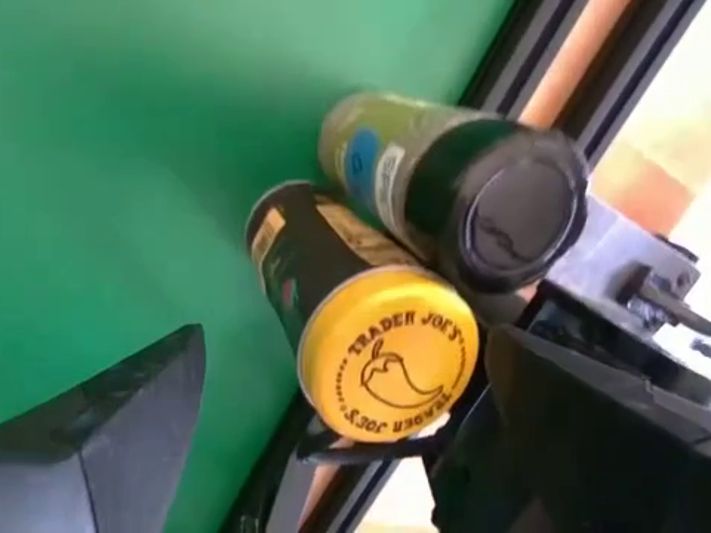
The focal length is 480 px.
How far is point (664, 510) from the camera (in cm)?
6.6
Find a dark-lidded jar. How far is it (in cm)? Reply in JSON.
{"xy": [465, 178], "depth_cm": 11.8}
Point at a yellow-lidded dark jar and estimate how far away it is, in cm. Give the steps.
Position in the image: (369, 348)
Edges: (299, 378), (395, 251)
Size in pixels = √((395 - 299)² + (378 - 251)²) = 159 px
Real size ≈ 4.1 cm
Depth = focal length · real size / size in pixels = 480 · 4.1 / 159 = 12.4 cm
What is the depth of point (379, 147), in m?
0.148
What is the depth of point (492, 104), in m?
0.202
